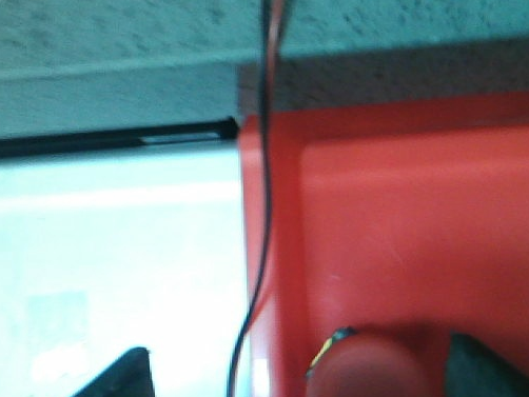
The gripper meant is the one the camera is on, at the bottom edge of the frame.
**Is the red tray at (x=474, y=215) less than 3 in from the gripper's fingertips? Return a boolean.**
false

